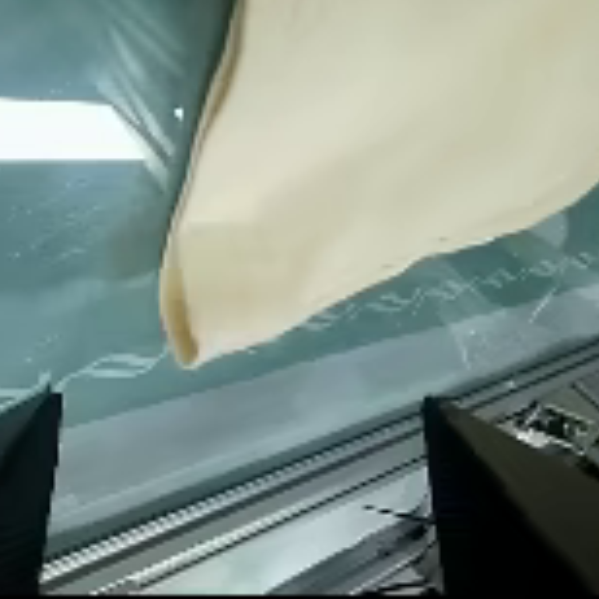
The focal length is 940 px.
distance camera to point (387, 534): 19.3 in
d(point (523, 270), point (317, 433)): 4.0 in
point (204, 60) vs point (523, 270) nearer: point (204, 60)
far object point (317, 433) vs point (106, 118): point (317, 433)
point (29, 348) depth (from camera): 7.3 in
